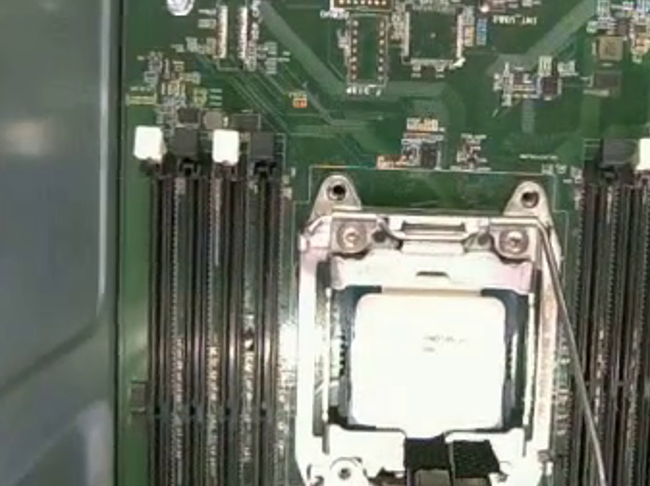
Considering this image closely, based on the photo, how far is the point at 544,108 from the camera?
216 millimetres

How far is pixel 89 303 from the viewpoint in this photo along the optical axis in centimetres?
22.0

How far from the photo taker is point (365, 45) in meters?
0.217

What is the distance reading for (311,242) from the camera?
0.738 ft

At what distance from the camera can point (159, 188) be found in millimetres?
224

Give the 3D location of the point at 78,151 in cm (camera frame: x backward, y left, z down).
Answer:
(-20.5, 6.4, -2.4)

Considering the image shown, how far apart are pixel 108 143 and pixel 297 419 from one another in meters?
0.097

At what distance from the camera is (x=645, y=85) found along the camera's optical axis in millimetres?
213

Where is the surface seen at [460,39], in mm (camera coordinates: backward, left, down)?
(-215, -39, -59)

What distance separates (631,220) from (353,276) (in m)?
0.083

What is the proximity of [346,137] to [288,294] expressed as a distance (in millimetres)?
49

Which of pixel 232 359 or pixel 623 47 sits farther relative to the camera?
pixel 232 359

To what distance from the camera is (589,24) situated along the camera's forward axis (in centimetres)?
21.1

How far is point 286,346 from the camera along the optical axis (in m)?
0.231

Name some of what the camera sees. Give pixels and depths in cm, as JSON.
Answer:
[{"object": "cpu", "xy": [431, 361], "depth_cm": 22.2}]

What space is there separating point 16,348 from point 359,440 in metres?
0.100
